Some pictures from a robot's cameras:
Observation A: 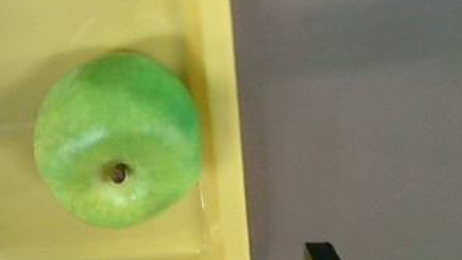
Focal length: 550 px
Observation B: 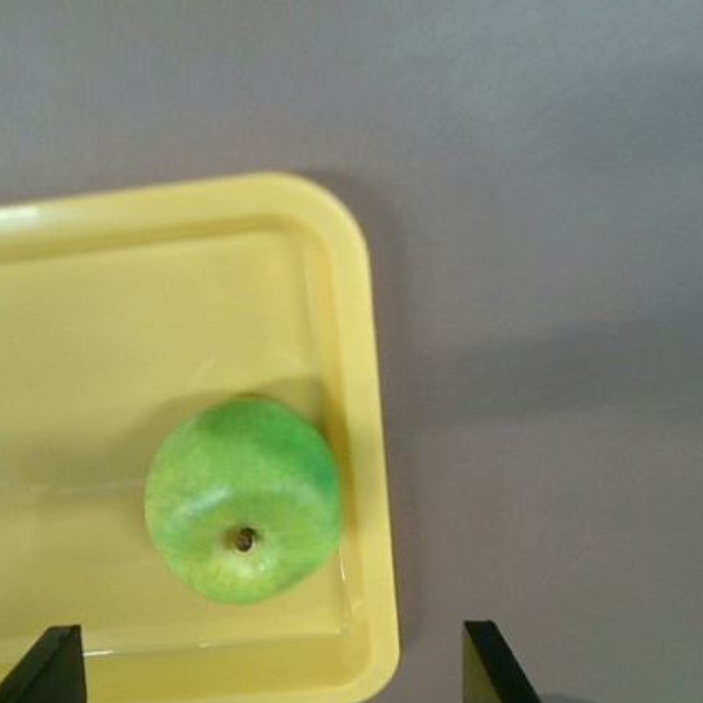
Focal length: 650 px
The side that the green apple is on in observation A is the left.
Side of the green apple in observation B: left.
